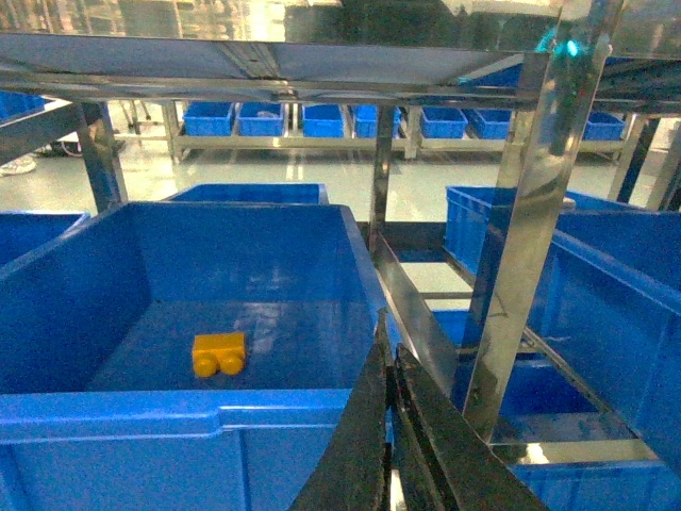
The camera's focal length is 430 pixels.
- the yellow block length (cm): 6
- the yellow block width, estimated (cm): 4
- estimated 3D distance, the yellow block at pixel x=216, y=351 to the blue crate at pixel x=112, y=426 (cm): 31
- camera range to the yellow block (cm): 53
